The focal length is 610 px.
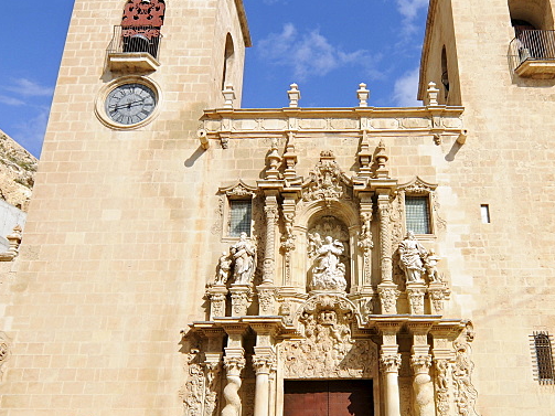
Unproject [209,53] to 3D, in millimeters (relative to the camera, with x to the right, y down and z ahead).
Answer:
(-2024, -4707, 19427)

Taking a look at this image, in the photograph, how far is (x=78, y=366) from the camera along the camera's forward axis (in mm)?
15455

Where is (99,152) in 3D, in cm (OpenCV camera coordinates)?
(-500, -155, 1838)

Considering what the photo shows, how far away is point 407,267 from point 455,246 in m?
1.74

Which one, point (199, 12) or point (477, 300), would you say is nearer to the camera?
point (477, 300)

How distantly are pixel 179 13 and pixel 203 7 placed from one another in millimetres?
791

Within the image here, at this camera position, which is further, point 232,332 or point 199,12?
point 199,12

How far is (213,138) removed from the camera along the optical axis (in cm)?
1804

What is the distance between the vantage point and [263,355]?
47.5 feet

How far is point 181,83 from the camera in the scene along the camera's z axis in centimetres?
1908

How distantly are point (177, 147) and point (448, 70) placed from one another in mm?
9710

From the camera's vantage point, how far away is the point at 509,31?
18778 millimetres

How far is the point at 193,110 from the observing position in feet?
60.9

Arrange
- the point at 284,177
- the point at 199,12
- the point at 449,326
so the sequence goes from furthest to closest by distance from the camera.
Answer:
the point at 199,12, the point at 284,177, the point at 449,326

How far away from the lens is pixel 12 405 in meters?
15.2

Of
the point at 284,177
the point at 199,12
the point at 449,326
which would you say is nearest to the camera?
the point at 449,326

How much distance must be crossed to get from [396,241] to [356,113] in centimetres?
421

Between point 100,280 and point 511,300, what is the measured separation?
10.6 meters

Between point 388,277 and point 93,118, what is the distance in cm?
999

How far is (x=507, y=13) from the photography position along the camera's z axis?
62.6ft

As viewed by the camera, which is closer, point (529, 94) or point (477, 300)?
point (477, 300)

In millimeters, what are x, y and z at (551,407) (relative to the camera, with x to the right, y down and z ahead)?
(6478, 4732, 13658)

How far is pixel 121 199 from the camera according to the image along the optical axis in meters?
17.5
